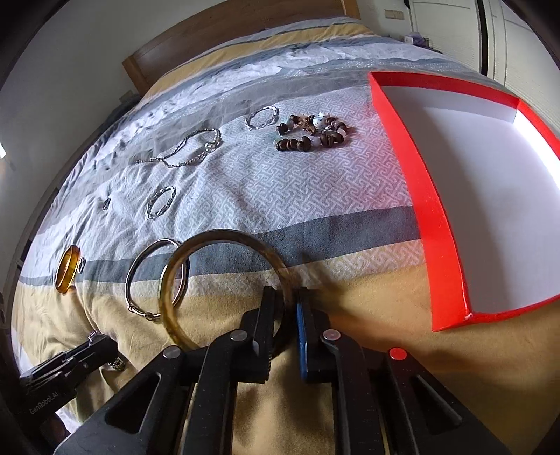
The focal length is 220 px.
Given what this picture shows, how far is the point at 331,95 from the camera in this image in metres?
0.204

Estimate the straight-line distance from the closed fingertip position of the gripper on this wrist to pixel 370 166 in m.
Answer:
0.103

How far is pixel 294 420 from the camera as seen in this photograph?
2.65 inches

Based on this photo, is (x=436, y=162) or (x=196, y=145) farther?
(x=196, y=145)

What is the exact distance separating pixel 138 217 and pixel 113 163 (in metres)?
0.336

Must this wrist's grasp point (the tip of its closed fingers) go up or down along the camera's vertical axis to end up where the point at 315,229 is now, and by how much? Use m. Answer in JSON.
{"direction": "up", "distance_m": 0.041}

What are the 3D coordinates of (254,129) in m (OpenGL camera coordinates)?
(-0.032, 0.116, -0.207)

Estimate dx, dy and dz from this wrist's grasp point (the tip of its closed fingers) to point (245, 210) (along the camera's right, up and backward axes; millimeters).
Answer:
(-28, 55, -12)

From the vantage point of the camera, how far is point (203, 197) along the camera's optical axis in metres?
0.164

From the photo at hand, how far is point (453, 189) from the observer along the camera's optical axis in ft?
0.351

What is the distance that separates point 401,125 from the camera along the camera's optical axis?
9.6cm

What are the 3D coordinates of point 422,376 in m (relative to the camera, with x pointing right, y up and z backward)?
(0.046, -0.046, -0.050)

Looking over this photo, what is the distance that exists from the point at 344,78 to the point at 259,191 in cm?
24.3

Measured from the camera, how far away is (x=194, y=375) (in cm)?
6.0

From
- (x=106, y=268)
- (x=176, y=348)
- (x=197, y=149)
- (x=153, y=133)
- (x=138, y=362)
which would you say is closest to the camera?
(x=176, y=348)

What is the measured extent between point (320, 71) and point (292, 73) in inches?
2.31

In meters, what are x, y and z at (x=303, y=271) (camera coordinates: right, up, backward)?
(0.009, -0.016, -0.108)

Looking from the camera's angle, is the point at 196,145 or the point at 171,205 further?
the point at 196,145

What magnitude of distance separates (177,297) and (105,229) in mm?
179

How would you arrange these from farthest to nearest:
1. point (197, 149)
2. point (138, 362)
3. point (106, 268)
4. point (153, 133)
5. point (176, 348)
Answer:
point (153, 133) → point (197, 149) → point (106, 268) → point (138, 362) → point (176, 348)

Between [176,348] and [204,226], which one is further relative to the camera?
[204,226]

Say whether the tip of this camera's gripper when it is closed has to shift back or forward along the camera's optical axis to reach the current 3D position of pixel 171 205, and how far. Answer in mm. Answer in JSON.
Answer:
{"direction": "forward", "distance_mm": 48}

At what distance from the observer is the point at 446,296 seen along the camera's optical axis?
6.5cm

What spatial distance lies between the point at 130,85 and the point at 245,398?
2238 mm

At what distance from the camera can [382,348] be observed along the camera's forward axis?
3.09 inches

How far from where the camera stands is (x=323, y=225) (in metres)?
0.119

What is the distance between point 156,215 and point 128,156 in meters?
0.297
